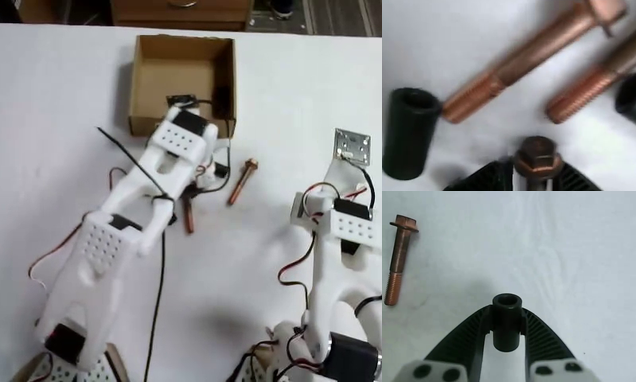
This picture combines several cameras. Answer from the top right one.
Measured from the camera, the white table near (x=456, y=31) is 8.9 centimetres away.
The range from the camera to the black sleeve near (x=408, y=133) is 9.3 centimetres.
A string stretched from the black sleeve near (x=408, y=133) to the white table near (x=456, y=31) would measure 3.8 centimetres.
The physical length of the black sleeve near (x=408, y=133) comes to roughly 3.5 centimetres.
